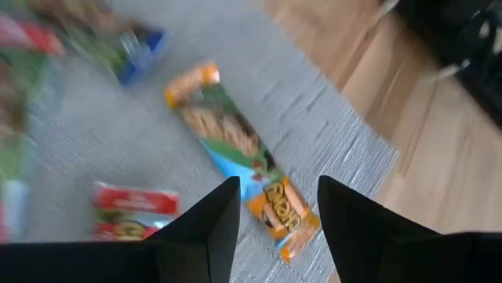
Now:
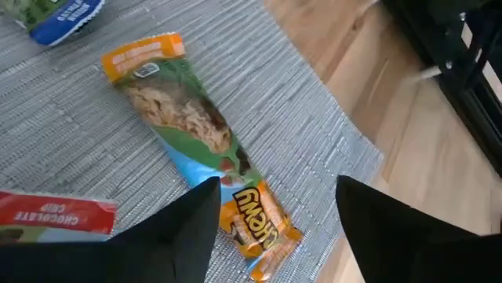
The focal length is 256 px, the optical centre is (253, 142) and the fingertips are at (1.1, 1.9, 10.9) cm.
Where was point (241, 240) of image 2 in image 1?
[271, 224]
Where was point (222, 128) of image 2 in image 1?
[252, 136]
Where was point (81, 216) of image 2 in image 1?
[157, 204]
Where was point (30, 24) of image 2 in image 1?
[116, 70]
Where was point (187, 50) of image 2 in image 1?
[221, 76]
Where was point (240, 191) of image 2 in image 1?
[268, 185]
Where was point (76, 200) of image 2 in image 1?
[152, 193]
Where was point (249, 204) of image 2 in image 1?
[276, 195]
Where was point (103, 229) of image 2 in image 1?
[170, 213]
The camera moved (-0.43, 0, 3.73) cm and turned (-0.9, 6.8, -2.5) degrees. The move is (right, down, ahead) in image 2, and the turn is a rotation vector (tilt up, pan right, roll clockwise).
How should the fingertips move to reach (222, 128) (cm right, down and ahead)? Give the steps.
In image 1: (252, 136)
Lens distortion: small
With the camera's turn undone = (252, 136) rotated by (0.9, -6.8, 2.5) degrees = (222, 131)
Shift in y = 131 − 128 = 3 px, too small to triangulate
Depth ≈ 12.1 cm
Right of the camera = (x − centre x) × depth ÷ focal length = (222 − 253) × 12.1 ÷ 256 = -1.5 cm
Down from the camera = (y − centre y) × depth ÷ focal length = (128 − 142) × 12.1 ÷ 256 = -0.7 cm
Offset = (right, down, depth) − fingertips = (-1.5, -0.7, 12.1) − (1.1, 1.9, 10.9) = (-2.6, -2.6, 1.2) cm
Between the fingers? no
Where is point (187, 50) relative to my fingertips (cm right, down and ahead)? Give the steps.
In image 1: (221, 76)
Lens distortion: small
With the camera's turn undone = (221, 76) rotated by (0.9, -6.8, 2.5) degrees = (192, 68)
Shift in y = 68 − 50 = 18 px
Pixels from centre = 68 − 142 = -74 px
Depth = (focal length × move down − pixels from centre × move ahead) ÷ shift = (256 × 0 − (-74) × 3.73) ÷ 18 = (0 − (-276.02)) ÷ 18 = 276.02 ÷ 18 = 15.3 cm
Right of the camera = (x − centre x) × depth ÷ focal length = (187 − 253) × 15.3 ÷ 256 = -3.9 cm
Down from the camera = (y − centre y) × depth ÷ focal length = (50 − 142) × 15.3 ÷ 256 = -5.5 cm
Offset = (right, down, depth) − fingertips = (-3.9, -5.5, 15.3) − (1.1, 1.9, 10.9) = (-5.0, -7.4, 4.4) cm
Between the fingers? no
